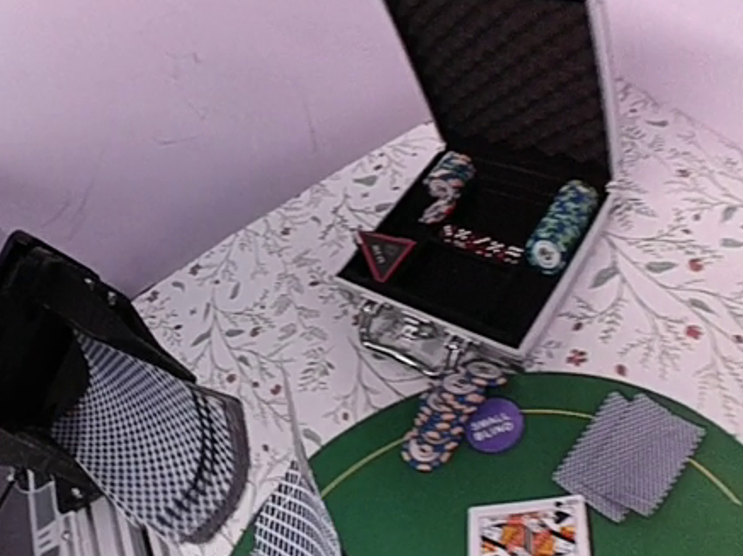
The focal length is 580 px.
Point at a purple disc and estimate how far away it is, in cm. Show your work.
Pixel: (495, 429)
Edges: (475, 447), (516, 406)
Apparent size = √((516 − 475)² + (447 − 406)²) = 58 px
Physical size ≈ 4.6 cm
Depth = focal length × physical size ÷ apparent size = 580 × 4.6 ÷ 58 = 46.0 cm
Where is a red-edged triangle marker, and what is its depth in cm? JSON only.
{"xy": [381, 250], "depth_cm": 55.9}
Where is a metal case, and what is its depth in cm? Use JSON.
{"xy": [507, 46], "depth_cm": 44.4}
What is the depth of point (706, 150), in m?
0.519
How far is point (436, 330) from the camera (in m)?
0.497
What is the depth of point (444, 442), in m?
0.437
